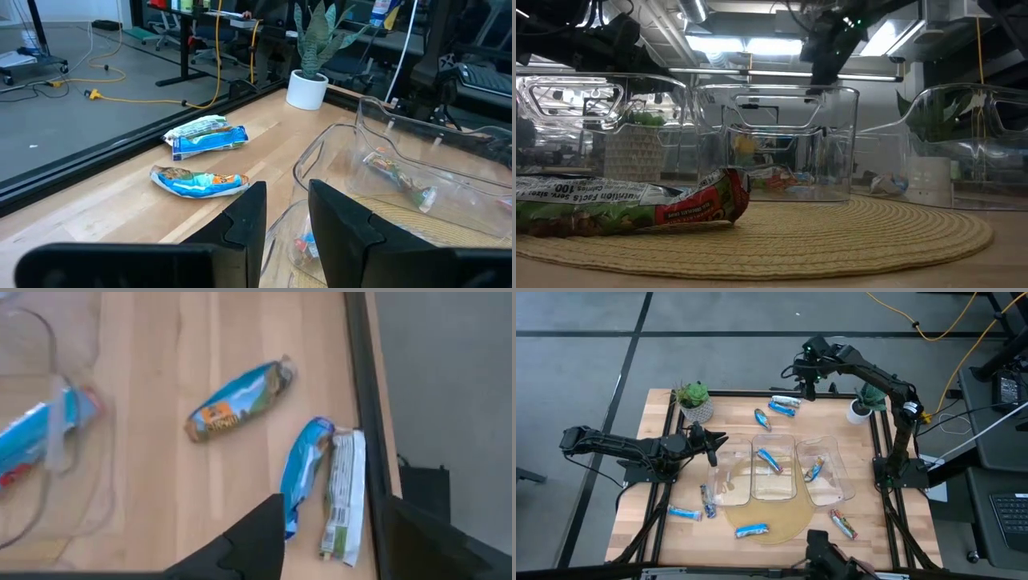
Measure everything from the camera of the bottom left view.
The side of the gripper that the blue-and-orange bar located at (238, 397) is on is the left.
The horizontal offset in the image from the tool tip to the white-backed bar located at (343, 493) is 3 cm right.
The white-backed bar located at (343, 493) lies ahead of the gripper tips, along the gripper axis, by 18 cm.
Seen from the wrist camera, the bright blue bar located at (305, 475) is offset from the fingertips by 1 cm left.
Depth-wise, along the approach, the blue-and-orange bar located at (238, 397) lies in front of the fingers by 23 cm.
In the gripper's forward direction, the gap from the tips to the bright blue bar located at (305, 475) measures 18 cm.
